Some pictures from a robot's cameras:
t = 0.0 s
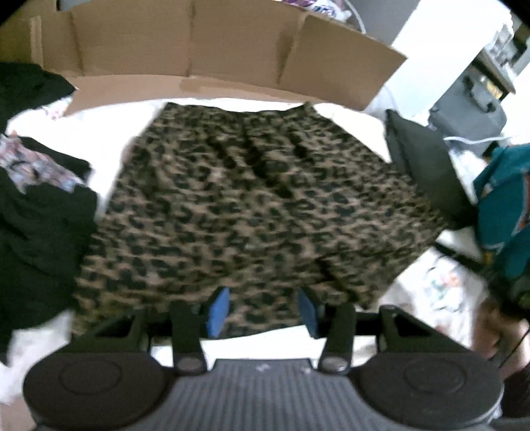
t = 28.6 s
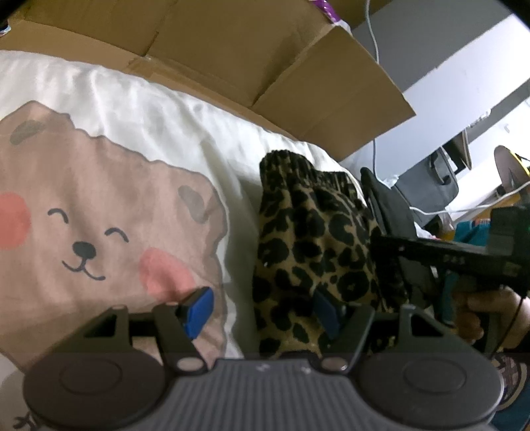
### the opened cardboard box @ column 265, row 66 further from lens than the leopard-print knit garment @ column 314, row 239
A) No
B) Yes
B

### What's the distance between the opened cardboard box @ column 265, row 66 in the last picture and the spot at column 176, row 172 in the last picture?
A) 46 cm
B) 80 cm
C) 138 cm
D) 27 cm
D

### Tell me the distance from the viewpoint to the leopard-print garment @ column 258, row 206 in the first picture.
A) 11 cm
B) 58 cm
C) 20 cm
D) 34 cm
D

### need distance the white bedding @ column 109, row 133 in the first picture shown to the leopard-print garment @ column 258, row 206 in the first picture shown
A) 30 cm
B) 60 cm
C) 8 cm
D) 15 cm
A

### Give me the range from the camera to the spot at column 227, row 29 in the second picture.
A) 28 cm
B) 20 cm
A

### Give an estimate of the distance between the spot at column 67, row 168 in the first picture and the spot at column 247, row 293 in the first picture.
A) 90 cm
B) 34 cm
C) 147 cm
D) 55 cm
B

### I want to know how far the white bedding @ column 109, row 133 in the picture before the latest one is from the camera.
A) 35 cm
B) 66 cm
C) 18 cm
A

